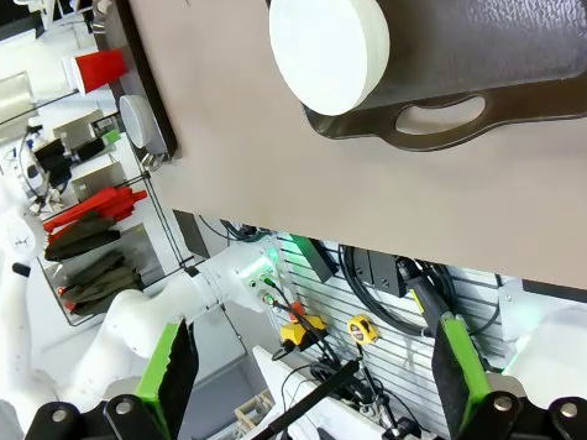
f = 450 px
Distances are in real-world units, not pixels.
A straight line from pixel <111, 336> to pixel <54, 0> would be 3380 millimetres long.
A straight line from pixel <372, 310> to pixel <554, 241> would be 532 millimetres long.
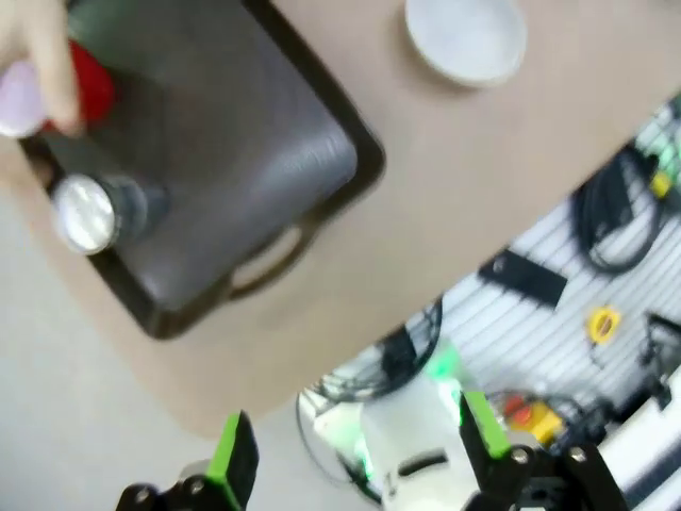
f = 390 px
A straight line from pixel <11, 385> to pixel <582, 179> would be 802 millimetres long.
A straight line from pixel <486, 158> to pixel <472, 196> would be 41 millimetres long.
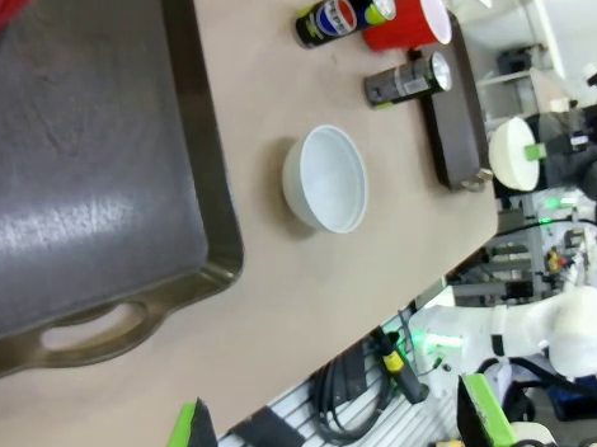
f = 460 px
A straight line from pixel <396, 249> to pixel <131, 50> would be 450 millimetres long.
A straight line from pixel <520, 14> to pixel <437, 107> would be 3456 millimetres long.
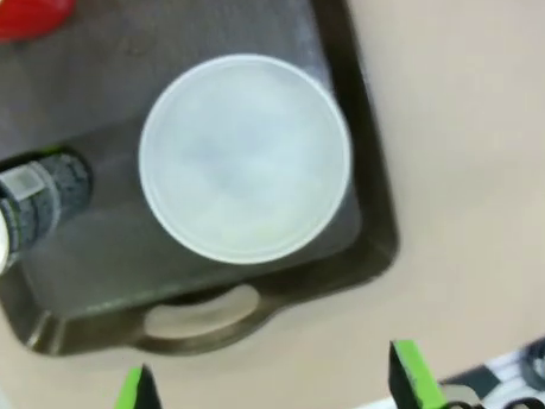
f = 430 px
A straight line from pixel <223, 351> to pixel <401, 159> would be 195 millimetres long.
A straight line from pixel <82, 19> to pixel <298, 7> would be 144 millimetres long.
